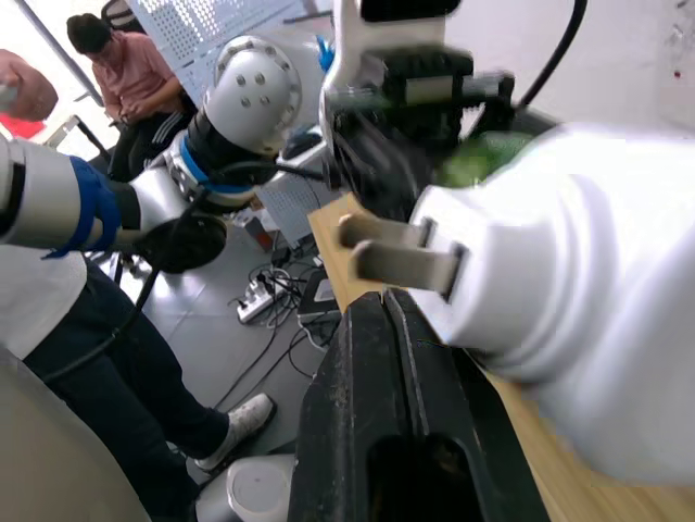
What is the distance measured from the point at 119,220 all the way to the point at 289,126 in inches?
5.49

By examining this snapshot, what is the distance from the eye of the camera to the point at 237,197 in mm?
338

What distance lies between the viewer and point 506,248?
0.202ft

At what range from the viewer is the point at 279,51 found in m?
0.262

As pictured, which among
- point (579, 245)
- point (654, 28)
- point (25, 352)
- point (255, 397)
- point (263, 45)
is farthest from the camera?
point (255, 397)

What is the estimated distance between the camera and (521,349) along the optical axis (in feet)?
0.218

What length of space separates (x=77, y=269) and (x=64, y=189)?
2.083 feet

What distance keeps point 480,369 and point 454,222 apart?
0.080ft

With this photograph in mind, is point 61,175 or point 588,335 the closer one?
point 588,335

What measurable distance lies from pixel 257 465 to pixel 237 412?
73.0 centimetres

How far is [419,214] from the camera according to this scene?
3.33 inches

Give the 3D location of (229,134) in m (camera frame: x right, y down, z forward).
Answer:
(-0.081, -0.084, 0.288)

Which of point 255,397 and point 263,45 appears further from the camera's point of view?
point 255,397

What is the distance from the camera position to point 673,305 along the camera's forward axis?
0.062 m

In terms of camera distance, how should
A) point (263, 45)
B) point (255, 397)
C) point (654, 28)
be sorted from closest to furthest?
point (263, 45), point (654, 28), point (255, 397)

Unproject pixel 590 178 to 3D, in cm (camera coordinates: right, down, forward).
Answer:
(3.7, -1.2, 6.5)

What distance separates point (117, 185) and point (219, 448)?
3.006 ft

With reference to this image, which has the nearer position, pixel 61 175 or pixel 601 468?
pixel 601 468

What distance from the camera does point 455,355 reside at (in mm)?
68

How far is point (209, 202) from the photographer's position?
33.2 cm

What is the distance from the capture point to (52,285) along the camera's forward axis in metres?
0.743

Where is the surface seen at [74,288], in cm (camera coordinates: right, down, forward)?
(-51.0, 5.8, 78.3)

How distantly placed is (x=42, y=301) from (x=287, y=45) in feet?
2.313
